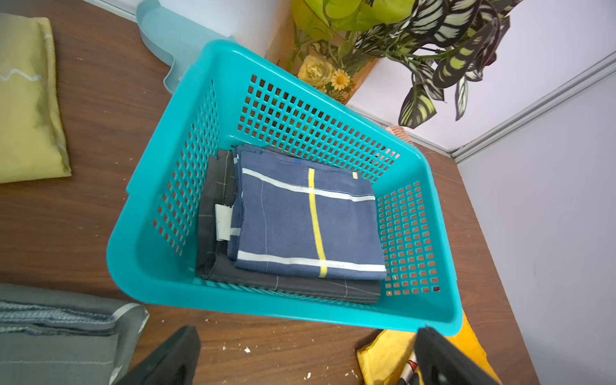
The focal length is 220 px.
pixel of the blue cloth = [307, 223]
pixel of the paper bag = not in the image
